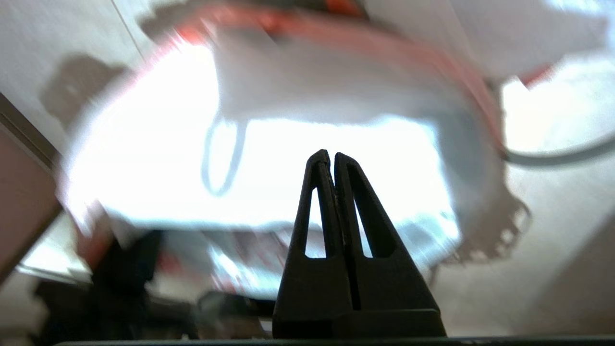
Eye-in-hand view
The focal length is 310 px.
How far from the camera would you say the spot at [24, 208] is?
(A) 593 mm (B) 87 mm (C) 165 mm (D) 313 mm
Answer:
A
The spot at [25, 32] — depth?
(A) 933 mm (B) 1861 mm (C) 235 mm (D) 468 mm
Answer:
D
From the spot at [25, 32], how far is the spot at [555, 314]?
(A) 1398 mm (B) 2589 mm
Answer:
A
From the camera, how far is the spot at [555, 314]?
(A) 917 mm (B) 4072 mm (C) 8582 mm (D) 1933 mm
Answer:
A
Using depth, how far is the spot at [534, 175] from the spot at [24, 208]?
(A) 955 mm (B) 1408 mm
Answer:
A
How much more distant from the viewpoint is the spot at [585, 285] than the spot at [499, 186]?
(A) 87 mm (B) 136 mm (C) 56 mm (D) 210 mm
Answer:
D
